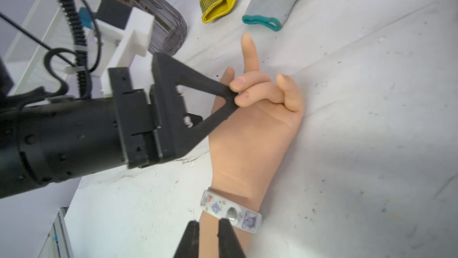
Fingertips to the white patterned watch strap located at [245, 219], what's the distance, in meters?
Approximately 0.057 m.

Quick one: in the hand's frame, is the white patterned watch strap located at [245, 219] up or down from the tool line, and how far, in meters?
Down 0.035 m.

